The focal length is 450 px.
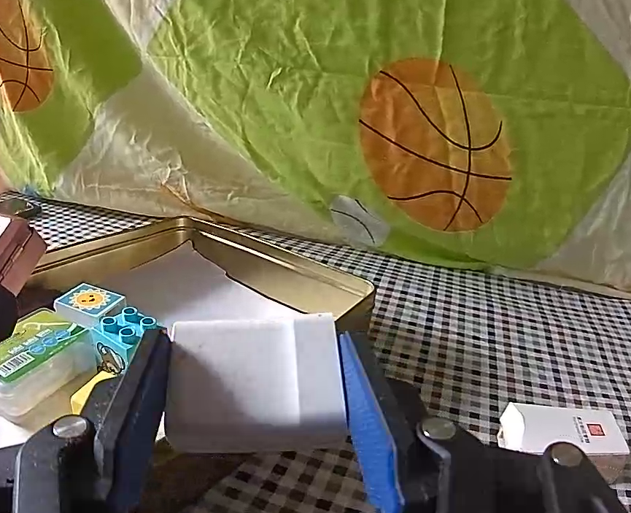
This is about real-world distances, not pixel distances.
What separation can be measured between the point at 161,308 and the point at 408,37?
31.2 cm

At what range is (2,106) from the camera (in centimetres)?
45.9

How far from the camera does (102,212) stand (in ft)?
1.670

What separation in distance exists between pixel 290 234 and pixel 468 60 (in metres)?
0.263

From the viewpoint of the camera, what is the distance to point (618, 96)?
0.343 meters

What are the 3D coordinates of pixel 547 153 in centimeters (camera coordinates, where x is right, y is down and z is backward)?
(22.4, -9.2, -37.8)

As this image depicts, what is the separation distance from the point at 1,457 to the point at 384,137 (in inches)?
15.36

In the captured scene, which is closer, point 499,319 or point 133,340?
point 133,340

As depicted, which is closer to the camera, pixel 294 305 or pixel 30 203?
pixel 294 305

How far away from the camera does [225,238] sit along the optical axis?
376mm

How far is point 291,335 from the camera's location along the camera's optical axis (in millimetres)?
120

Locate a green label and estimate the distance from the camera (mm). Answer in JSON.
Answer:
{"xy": [28, 362], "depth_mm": 198}

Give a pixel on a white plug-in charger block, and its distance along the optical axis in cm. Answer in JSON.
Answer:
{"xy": [257, 384], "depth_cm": 11.1}

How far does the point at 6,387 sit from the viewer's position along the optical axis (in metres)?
0.179

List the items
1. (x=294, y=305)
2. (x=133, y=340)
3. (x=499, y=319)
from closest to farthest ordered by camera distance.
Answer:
(x=133, y=340), (x=294, y=305), (x=499, y=319)

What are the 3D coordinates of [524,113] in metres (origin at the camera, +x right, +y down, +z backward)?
(0.198, -0.127, -0.369)

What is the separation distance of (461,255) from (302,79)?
0.769 ft

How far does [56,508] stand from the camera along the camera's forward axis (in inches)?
2.03

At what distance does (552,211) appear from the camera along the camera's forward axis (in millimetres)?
397
